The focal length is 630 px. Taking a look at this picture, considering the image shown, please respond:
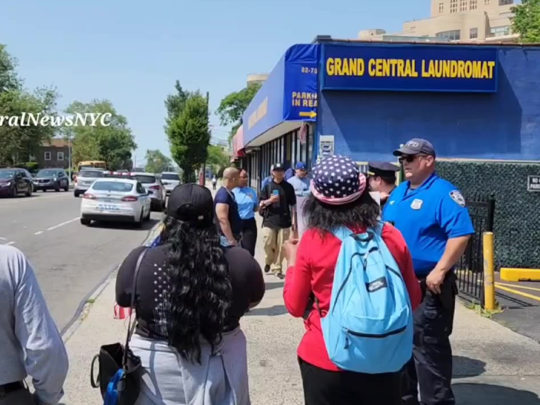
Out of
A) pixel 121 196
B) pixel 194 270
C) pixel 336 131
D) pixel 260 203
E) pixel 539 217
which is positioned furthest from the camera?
pixel 121 196

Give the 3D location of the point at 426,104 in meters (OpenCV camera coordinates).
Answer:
(3.75, -2.35, 15.31)

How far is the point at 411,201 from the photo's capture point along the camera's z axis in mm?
4370

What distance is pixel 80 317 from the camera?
777 centimetres

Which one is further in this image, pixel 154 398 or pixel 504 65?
pixel 504 65

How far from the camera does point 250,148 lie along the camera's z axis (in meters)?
34.4

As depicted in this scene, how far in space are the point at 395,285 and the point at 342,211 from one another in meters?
0.44

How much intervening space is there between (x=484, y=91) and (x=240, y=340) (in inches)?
534

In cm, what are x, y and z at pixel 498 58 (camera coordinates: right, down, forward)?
(541, -341, 1514)

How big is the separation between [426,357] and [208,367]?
202 centimetres

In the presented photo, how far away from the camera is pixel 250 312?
791cm

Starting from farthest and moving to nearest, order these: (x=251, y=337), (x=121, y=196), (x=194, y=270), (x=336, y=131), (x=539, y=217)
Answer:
(x=121, y=196), (x=336, y=131), (x=539, y=217), (x=251, y=337), (x=194, y=270)

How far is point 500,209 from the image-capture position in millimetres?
11824

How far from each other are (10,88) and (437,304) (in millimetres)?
77321

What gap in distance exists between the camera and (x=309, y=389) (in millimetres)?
2988

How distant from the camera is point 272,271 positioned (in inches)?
426

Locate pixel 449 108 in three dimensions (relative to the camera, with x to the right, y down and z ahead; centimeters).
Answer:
(431, -227, 1534)

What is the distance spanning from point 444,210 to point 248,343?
3127 mm

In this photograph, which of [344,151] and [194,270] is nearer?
[194,270]

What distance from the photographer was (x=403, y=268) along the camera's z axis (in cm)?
307

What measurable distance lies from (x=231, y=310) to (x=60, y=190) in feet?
147

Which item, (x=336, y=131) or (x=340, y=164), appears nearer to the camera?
(x=340, y=164)

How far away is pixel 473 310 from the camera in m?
8.45
